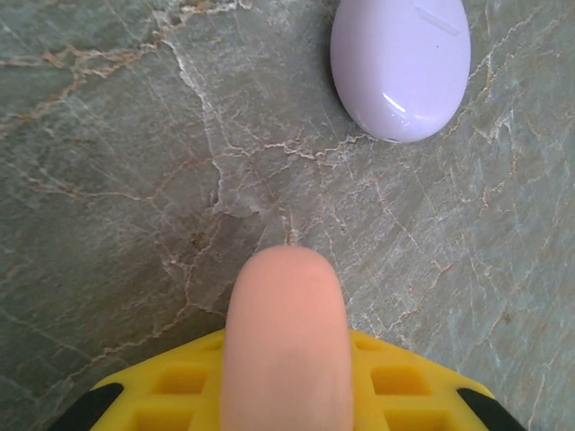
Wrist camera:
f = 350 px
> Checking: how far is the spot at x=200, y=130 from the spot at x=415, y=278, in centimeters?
9.9 cm
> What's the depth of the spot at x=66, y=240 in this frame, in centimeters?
6.9 cm
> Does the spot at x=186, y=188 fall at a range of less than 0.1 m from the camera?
Yes
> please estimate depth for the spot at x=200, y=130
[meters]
0.082 m
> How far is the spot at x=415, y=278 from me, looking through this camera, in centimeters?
13.6 cm
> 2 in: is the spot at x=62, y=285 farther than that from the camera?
Yes
